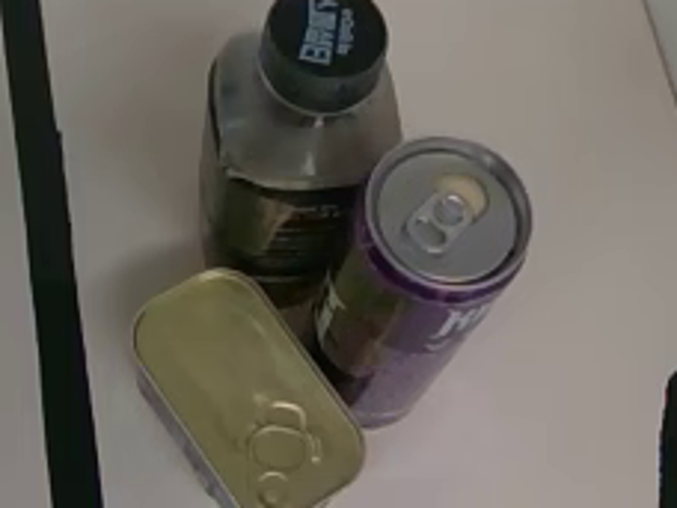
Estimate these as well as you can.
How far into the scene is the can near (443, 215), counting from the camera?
36.8 cm
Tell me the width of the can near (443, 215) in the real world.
5.2 cm
